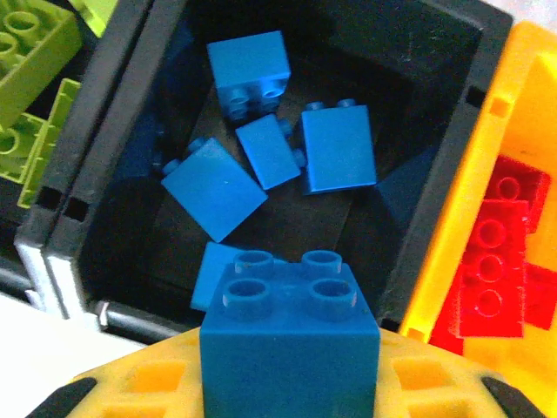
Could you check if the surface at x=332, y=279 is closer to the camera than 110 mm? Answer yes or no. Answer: yes
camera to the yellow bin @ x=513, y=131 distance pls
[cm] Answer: about 18.0 cm
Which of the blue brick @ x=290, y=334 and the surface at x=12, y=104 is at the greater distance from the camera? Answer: the surface at x=12, y=104
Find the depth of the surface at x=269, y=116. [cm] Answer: about 16.0 cm
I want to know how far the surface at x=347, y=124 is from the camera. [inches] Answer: about 6.4 in
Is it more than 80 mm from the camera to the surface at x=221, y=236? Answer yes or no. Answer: yes
